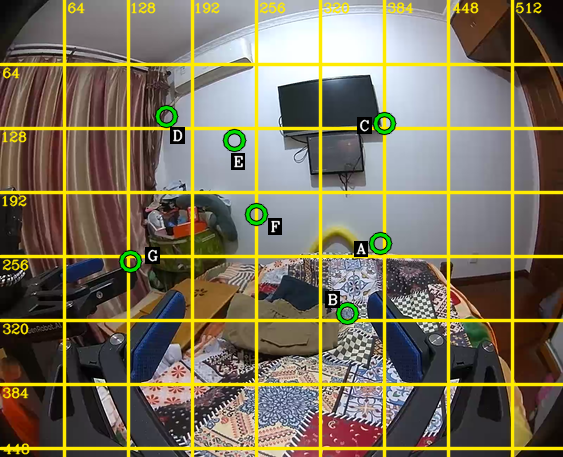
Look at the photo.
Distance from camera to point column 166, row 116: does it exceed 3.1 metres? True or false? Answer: False
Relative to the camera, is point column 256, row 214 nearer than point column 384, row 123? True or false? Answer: False
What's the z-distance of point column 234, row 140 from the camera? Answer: The depth of point column 234, row 140 is 1.73 metres.
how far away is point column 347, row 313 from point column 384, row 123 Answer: Taking depth into account, point column 384, row 123 and point column 347, row 313 are 1.39 metres apart.
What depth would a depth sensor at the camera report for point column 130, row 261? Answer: Along the camera's viewing axis, point column 130, row 261 is 1.50 metres out.
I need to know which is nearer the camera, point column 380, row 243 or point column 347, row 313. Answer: Point column 380, row 243 and point column 347, row 313 differ in depth, and the closer of them is point column 347, row 313.
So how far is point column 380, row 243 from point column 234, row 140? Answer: The real-world distance between point column 380, row 243 and point column 234, row 140 is approximately 1.47 metres.
